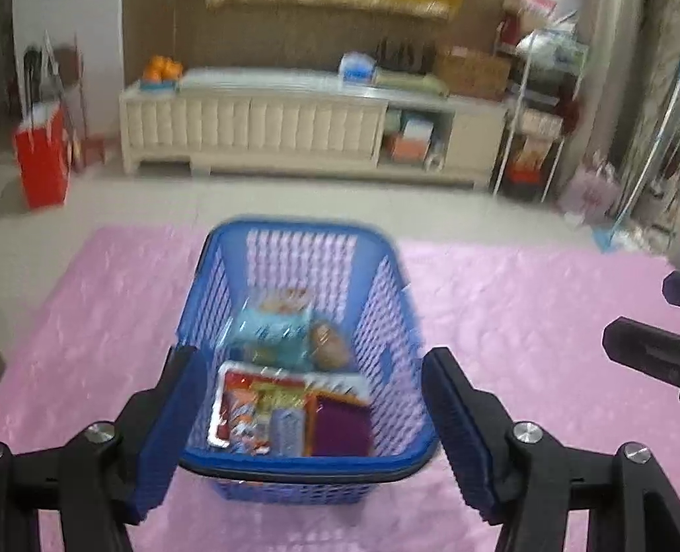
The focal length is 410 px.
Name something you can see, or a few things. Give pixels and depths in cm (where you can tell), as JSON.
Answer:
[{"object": "light-blue pack", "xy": [269, 327], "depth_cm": 37.7}, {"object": "purple bag", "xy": [340, 430], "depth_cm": 32.7}, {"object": "blue mesh basket", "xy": [375, 453]}]

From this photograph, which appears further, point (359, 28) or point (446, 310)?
point (359, 28)

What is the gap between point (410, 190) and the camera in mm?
1782

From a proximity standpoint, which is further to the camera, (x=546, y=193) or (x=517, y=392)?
(x=546, y=193)

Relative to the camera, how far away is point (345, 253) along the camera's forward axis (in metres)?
0.428

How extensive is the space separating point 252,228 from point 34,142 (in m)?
1.388

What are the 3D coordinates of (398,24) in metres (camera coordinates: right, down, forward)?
(0.304, -1.198, 1.659)

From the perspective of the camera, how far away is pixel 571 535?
28.6 centimetres

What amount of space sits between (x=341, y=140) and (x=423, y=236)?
554 mm

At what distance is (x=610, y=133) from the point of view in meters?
1.664

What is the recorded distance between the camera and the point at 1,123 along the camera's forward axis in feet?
6.929

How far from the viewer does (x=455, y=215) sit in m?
1.670

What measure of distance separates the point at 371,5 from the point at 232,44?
686mm

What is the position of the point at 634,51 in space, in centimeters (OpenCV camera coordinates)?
(151.3, -106.8, 138.5)

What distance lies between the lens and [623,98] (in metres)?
1.548

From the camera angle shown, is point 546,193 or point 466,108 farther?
point 546,193

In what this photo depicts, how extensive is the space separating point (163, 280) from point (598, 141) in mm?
2082

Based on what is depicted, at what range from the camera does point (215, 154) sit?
1.631 metres
